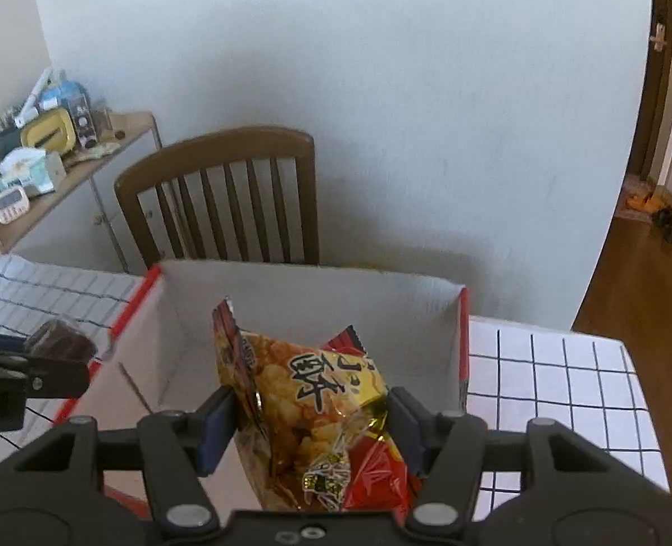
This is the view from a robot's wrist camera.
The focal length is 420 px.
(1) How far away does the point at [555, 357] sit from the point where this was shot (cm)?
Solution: 39.3 cm.
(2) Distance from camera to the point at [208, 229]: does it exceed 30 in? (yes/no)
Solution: Yes.
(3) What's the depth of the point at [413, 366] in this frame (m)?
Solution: 0.394 m.
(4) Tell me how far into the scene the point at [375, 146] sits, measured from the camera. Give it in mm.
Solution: 1032 mm.
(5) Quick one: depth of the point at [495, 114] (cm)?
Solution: 91.0 cm.
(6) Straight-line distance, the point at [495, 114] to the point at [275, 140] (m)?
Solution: 0.529 m.
